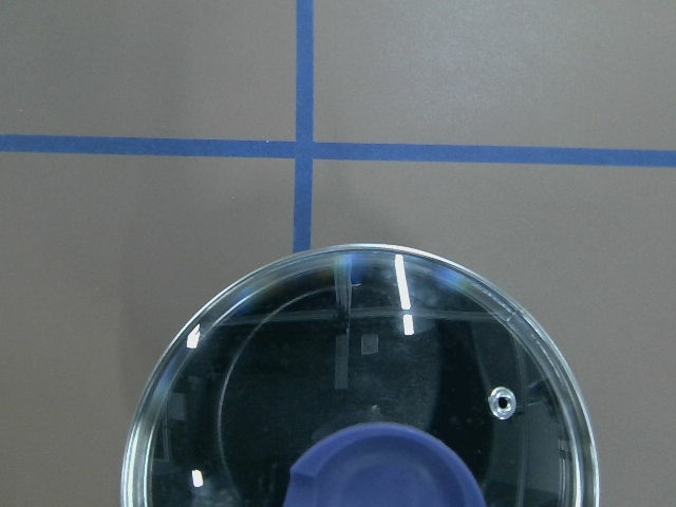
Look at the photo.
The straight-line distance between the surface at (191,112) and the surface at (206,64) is 1.2 inches.
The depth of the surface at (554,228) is 11.3 inches.
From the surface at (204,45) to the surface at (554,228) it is 9.1 inches.
